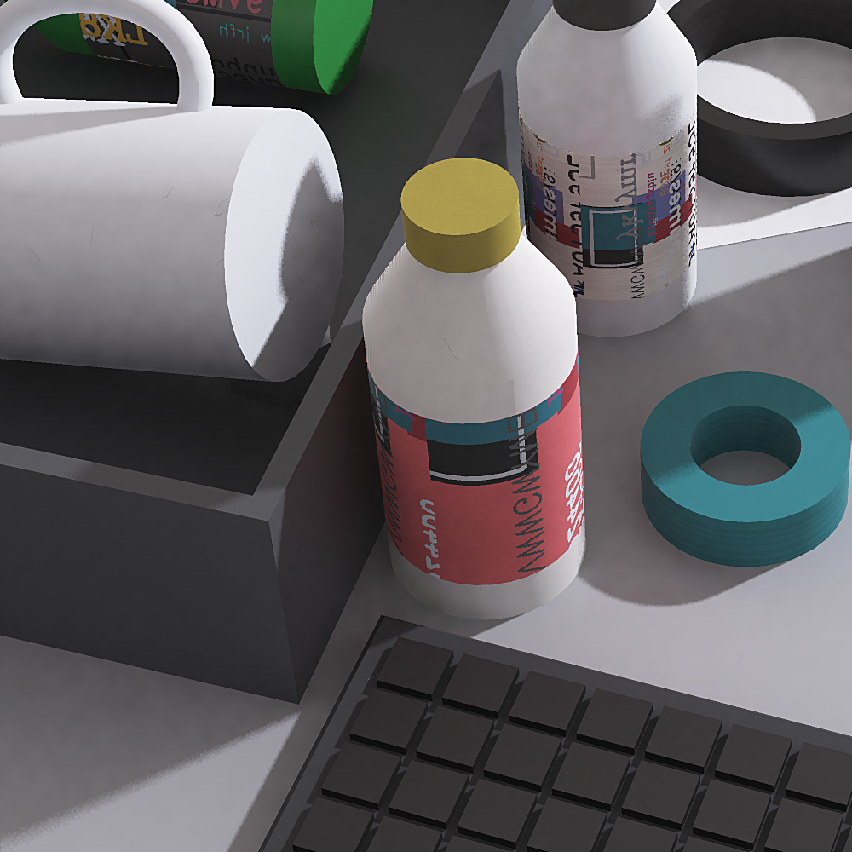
Give me the width of the bottle at (475, 400), please. Use centimetres. Return JSON. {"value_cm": 6}
